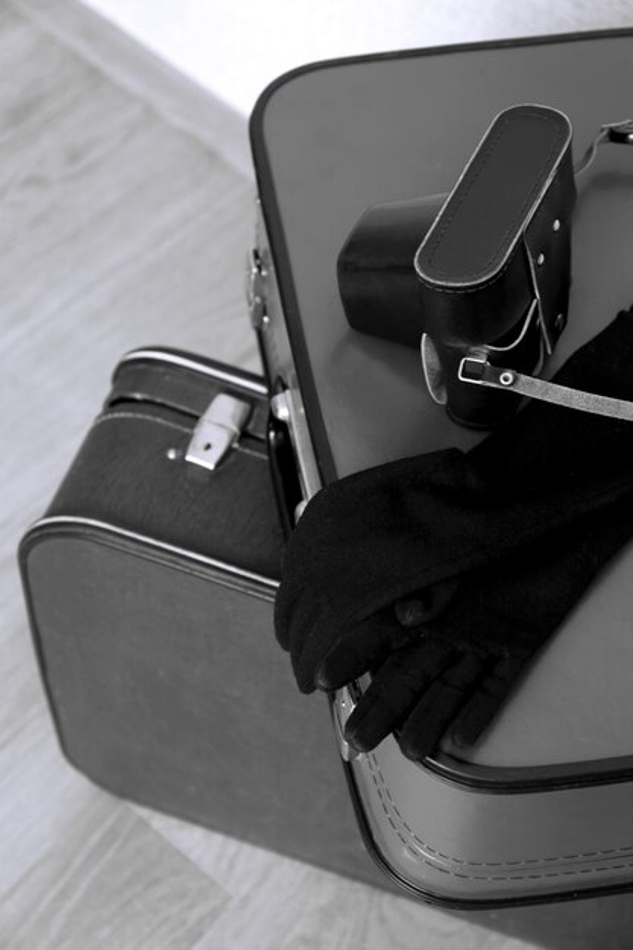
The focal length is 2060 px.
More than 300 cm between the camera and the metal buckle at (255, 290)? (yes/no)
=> No
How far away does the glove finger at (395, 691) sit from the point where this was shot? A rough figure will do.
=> 114 cm
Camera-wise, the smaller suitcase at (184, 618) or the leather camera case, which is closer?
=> The leather camera case
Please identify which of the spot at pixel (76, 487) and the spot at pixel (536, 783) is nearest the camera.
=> The spot at pixel (536, 783)
